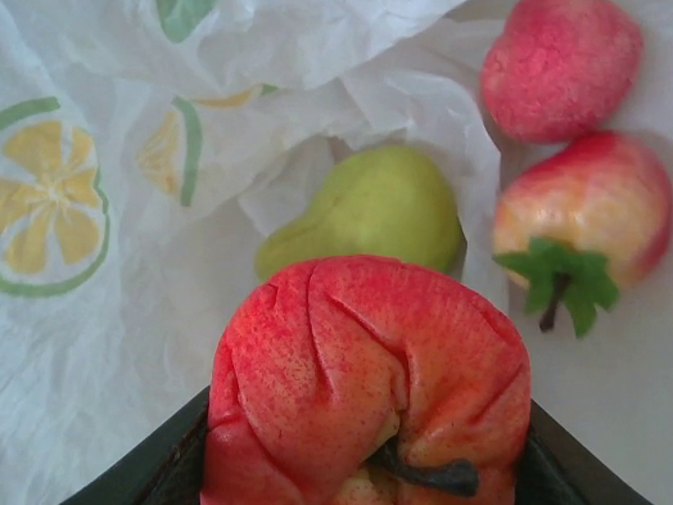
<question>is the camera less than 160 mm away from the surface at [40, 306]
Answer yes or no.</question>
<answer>No.</answer>
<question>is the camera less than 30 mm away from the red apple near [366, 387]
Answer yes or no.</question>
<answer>No.</answer>
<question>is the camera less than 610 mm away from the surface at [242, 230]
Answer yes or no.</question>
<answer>Yes.</answer>
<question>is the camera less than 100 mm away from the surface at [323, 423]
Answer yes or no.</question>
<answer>Yes.</answer>
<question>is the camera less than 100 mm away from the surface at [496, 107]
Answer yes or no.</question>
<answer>No.</answer>
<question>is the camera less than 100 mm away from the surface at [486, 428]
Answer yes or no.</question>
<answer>Yes.</answer>
